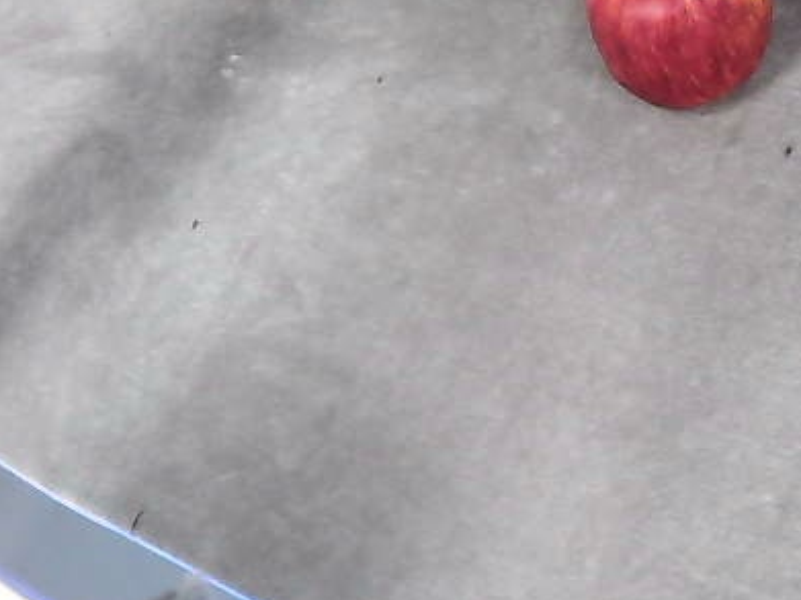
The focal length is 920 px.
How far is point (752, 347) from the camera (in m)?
0.352
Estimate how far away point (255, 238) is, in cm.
46.4
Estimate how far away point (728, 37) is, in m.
0.352
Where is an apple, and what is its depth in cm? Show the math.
Pixel: (677, 7)
Edge pixels: (591, 24), (771, 24)
Span in pixels = 771 − 591 = 180 px
Physical span ≈ 7.1 cm
Distance = focal length × physical span / span in pixels = 920 × 7.1 / 180 = 36.3 cm
